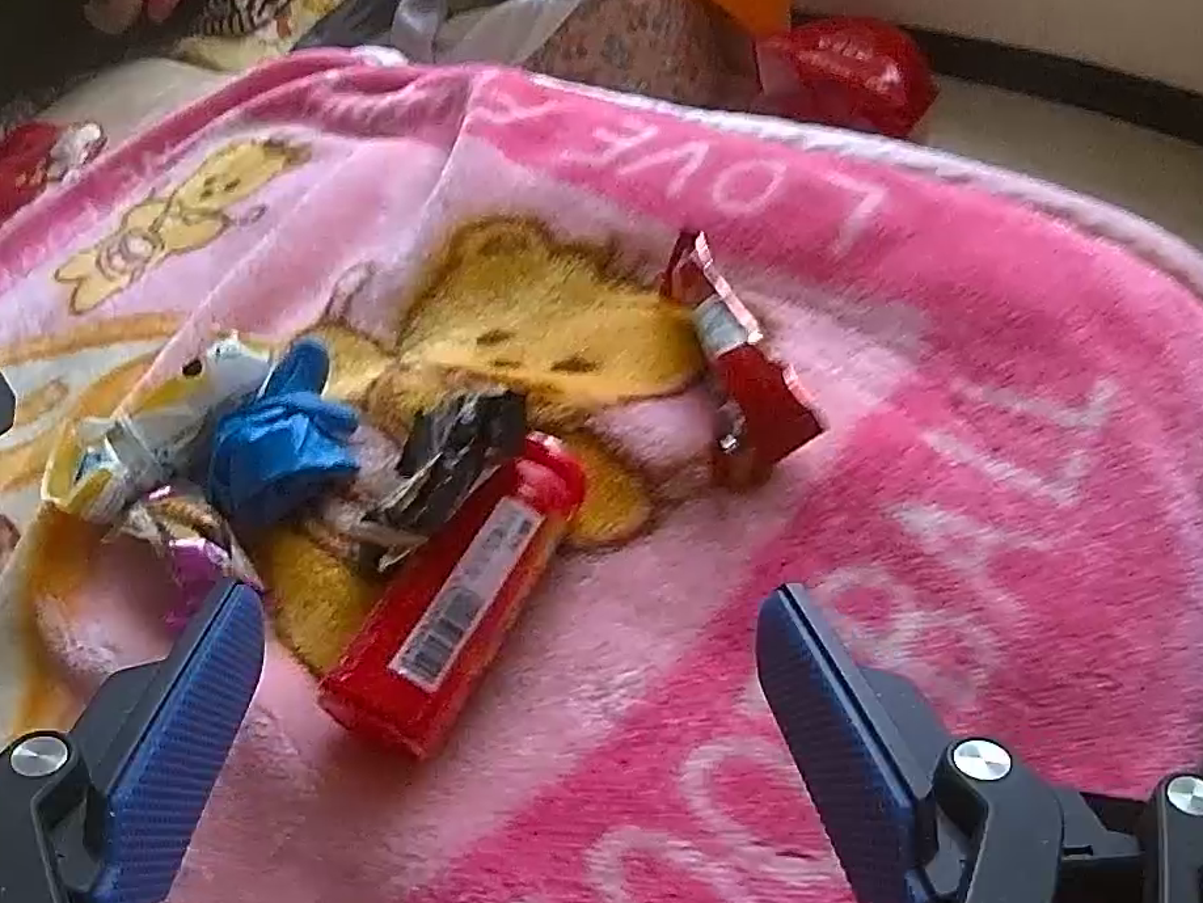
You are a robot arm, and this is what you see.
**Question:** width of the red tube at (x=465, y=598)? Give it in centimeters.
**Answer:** Around 3 centimeters across.

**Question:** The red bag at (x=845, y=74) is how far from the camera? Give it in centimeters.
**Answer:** Somewhere near 122 centimeters.

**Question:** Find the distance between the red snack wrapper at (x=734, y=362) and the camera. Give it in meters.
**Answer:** It's roughly 0.23 meters from the lens.

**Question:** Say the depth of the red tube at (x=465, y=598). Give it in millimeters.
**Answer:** I'd estimate 191 millimeters.

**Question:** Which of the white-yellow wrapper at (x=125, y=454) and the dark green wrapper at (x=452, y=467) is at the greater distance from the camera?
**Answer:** The white-yellow wrapper, it's more distant.

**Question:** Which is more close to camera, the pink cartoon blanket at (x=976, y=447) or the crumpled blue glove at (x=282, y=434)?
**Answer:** Looks like the pink cartoon blanket.

